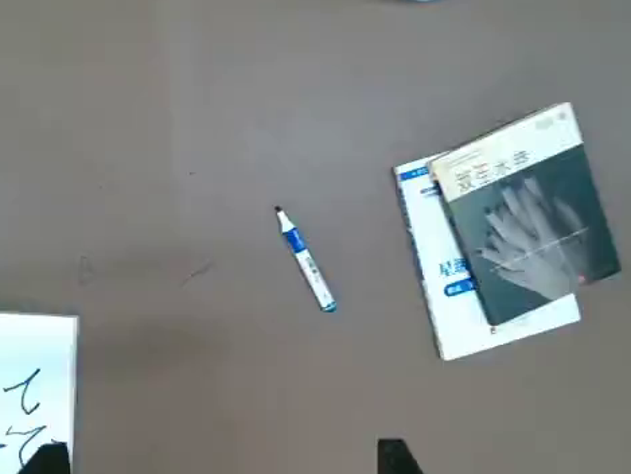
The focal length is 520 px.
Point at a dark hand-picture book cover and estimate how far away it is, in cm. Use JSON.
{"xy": [526, 212], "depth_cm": 58.8}
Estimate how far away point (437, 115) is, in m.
0.60
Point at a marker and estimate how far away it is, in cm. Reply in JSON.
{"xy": [311, 271], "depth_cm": 60.2}
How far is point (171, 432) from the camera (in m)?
0.62
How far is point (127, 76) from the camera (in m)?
0.57
